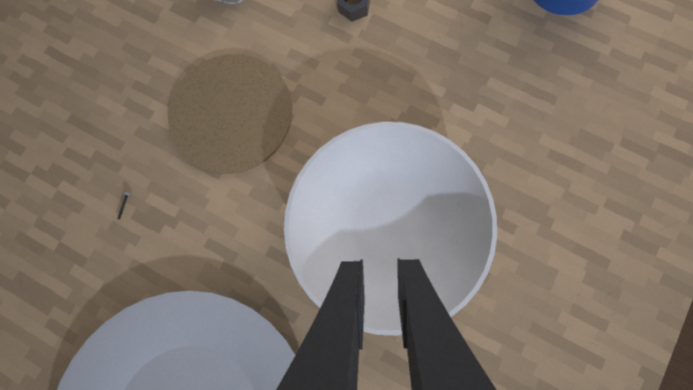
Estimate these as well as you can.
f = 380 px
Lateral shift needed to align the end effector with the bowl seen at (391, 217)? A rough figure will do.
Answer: Lining my fingers up with the bowl seen at (391, 217) takes a sideways move of 1 centimetre right.
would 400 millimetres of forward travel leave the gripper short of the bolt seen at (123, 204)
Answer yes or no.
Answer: No
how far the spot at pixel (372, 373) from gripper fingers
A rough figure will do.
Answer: The spot at pixel (372, 373) sits 17 centimetres from the gripper's fingertips.
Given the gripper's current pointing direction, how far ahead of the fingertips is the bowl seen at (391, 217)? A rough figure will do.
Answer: Only counting the approach direction, the bowl seen at (391, 217) is forward of the fingertip plane by 15 centimetres.
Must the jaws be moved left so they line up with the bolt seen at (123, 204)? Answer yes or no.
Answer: Yes
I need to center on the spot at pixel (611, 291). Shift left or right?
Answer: With the gripper as reference, the spot at pixel (611, 291) sits to the right.
